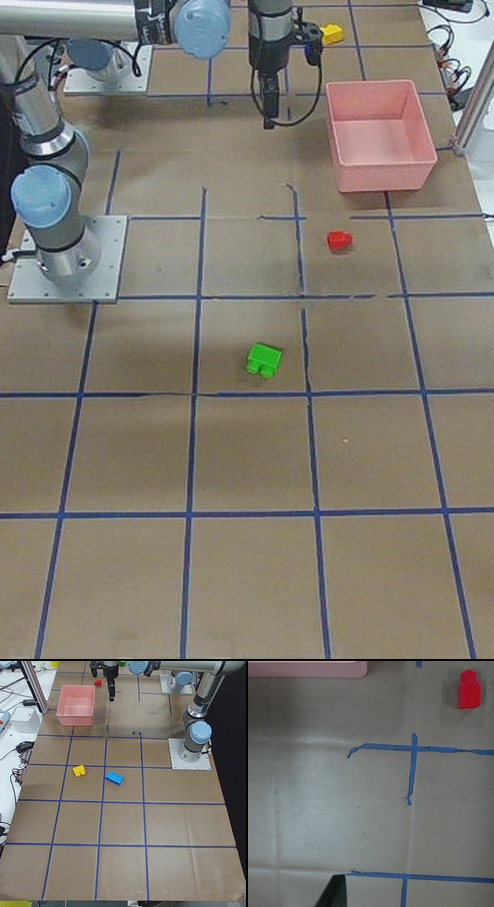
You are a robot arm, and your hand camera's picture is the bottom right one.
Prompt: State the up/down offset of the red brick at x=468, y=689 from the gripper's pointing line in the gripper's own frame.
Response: up by 18.9 centimetres

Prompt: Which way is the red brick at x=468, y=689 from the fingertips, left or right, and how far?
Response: right by 9.3 centimetres

